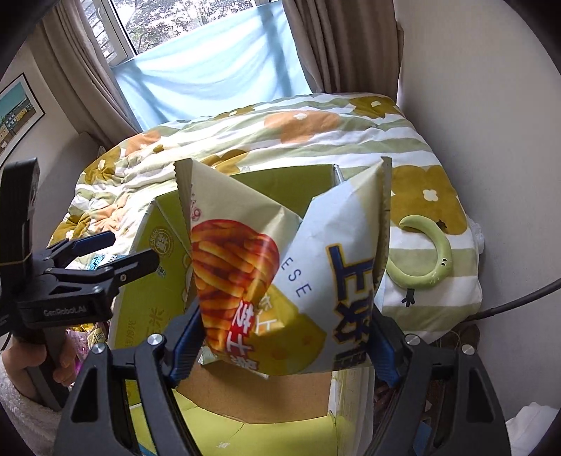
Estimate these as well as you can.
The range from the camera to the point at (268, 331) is 7 cm.
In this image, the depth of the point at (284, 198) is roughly 24 cm.
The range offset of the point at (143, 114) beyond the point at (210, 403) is 93 cm.
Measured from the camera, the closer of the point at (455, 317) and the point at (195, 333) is the point at (195, 333).
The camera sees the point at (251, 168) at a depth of 67 cm.
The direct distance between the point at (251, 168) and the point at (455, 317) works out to 72 cm.
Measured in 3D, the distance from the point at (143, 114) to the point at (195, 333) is 170 cm.
